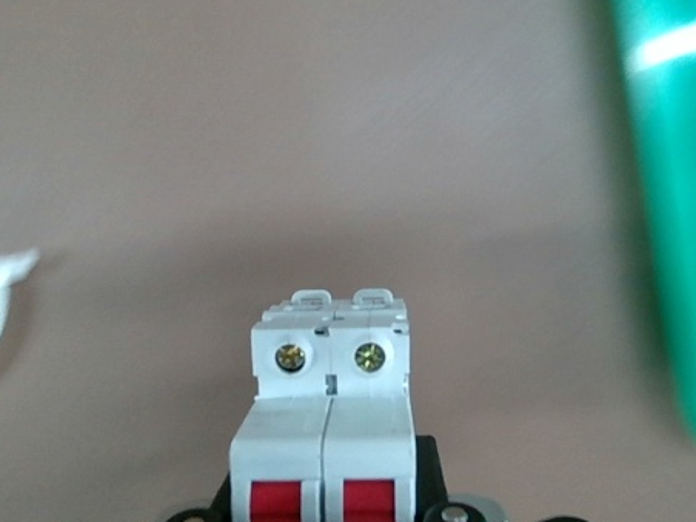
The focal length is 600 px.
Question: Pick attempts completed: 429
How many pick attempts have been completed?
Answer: A total of 429 pick attempts have been completed.

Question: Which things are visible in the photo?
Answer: A circuit breaker, a green object, part of a white object and parts of a black gripper are visible on a plain surface.

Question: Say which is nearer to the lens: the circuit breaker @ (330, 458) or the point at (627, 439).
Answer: the circuit breaker @ (330, 458)

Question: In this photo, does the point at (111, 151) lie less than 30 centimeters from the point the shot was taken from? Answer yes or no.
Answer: yes

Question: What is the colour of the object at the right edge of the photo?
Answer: Green

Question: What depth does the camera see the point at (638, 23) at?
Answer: approximately 21.7 centimeters

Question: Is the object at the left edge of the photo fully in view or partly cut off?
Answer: The object at the left edge is partly cut off by the frame.

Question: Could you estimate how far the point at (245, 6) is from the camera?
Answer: approximately 24.4 centimeters

